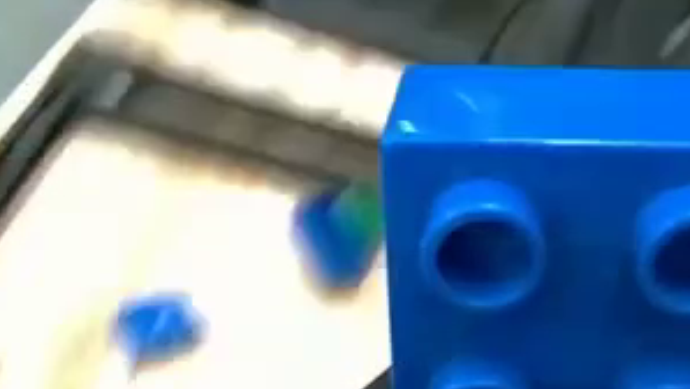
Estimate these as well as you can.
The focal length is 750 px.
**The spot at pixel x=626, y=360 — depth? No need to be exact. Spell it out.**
Fifty-nine millimetres.

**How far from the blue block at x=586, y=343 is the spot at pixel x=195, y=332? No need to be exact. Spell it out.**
Four hundred fourteen millimetres.

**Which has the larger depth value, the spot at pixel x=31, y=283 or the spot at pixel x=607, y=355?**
The spot at pixel x=31, y=283.

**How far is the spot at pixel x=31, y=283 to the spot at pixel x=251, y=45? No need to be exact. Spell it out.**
Two hundred ninety-nine millimetres.

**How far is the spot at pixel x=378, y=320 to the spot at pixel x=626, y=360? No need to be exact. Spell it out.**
Four hundred forty millimetres.

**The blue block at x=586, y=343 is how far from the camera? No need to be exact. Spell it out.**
Fifty-nine millimetres.

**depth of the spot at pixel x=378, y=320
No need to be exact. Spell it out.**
Four hundred ninety-three millimetres.

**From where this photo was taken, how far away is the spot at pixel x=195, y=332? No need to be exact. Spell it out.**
Four hundred fifty-three millimetres.

